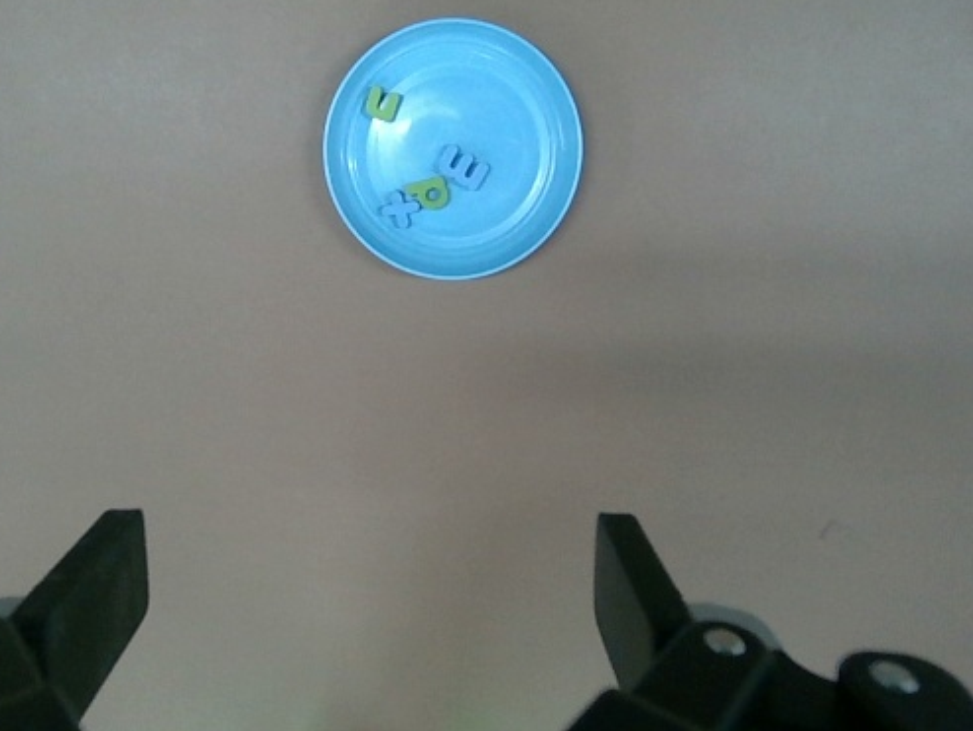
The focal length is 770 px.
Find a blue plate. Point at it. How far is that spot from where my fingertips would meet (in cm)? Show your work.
Where the fingertips would meet: pixel (370, 557), depth ≈ 16.4 cm
Blue plate: pixel (454, 131), depth ≈ 60.6 cm
Forward = object depth - fingertip depth = 60.6 - 16.4 = 44.2 cm
Right of the fingertips ≈ 3.9 cm
Down from the fingertips ≈ -17.1 cm
Straight-line distance = √(forward² + right² + down²) = √(44.2² + 3.9² + (-17.1)²) = 47.6 cm
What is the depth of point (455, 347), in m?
0.64
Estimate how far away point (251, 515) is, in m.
0.66
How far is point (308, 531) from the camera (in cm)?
66.3
